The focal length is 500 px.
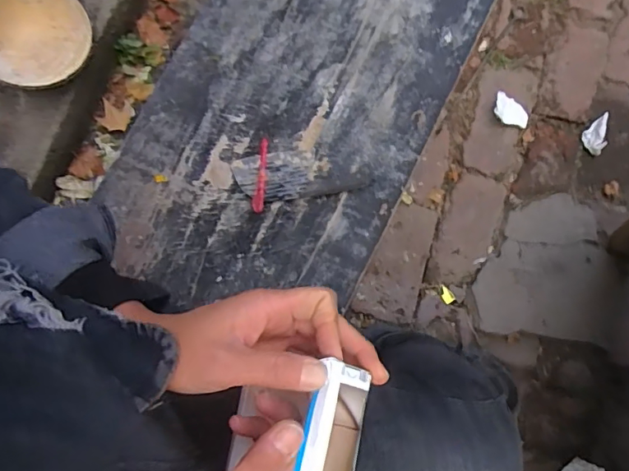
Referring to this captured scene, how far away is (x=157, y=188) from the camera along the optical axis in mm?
951

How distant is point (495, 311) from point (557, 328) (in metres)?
0.107

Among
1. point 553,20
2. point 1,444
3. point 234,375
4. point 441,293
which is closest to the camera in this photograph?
point 1,444

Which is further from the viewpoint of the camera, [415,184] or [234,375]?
[415,184]

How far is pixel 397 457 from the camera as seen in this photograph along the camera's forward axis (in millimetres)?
331

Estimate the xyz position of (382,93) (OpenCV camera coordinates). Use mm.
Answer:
(132, -264, 954)

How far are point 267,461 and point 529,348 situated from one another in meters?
0.670

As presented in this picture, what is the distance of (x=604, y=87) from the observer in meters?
0.915

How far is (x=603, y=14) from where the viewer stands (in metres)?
0.976

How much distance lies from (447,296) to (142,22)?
0.766 meters

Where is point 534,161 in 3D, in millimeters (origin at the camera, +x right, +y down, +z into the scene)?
(409, -137, 899)

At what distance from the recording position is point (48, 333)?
0.765 ft

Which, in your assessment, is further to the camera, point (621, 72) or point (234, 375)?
point (621, 72)

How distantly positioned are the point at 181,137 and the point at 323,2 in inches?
14.99

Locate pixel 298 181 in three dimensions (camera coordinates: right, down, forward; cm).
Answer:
(-2.5, -9.4, 91.4)

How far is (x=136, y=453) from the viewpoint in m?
0.269

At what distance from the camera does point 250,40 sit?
1.005 metres

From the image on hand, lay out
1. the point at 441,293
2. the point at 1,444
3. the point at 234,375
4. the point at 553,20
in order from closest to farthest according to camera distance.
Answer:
the point at 1,444 → the point at 234,375 → the point at 441,293 → the point at 553,20

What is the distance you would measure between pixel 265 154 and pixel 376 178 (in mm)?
207

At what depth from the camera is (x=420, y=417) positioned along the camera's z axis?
343 millimetres

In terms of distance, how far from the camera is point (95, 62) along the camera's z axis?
3.124ft

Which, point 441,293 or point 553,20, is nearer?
point 441,293

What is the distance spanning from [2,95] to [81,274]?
0.695 m
